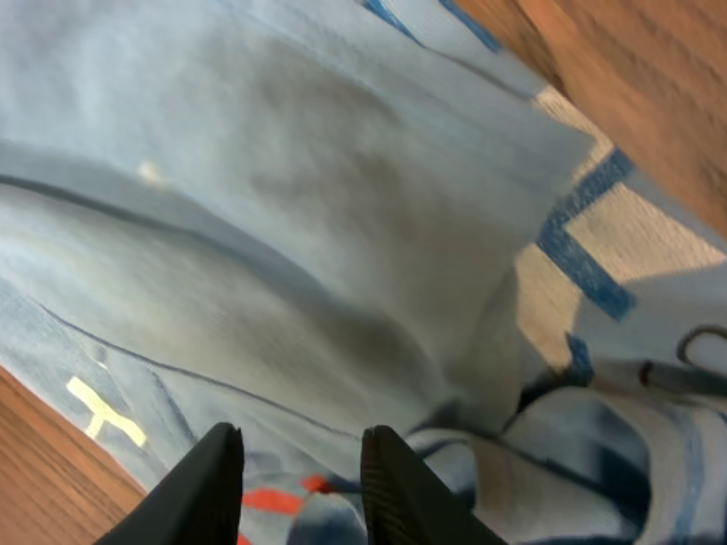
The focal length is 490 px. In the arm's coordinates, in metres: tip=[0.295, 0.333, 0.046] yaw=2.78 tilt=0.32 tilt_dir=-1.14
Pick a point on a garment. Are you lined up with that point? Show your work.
Garment: pixel (255, 211)
Where the gripper would land: (326, 387)
Gap right in the image ~ -0.019 m
Gap up in the image ~ 0.043 m
Image right, in the arm's axes = (cos(yaw), sin(yaw)) = (cos(2.78), sin(2.78)) = (-0.935, 0.354)
Image up, in the arm's axes = (-sin(yaw), cos(yaw)) = (-0.354, -0.935)
Move = gap right * image right + gap up * image up = -0.019 * (-0.935, 0.354) + 0.043 * (-0.354, -0.935) = (0.003, -0.047) m
Target = tip + move = (0.295, 0.333) + (0.003, -0.047) = (0.298, 0.286) m
Distance to move = sqrt(0.003**2 + (-0.047)**2) = 0.047 m
Lined up (within 0.02 m)? 0.047 >= 0.02, so no
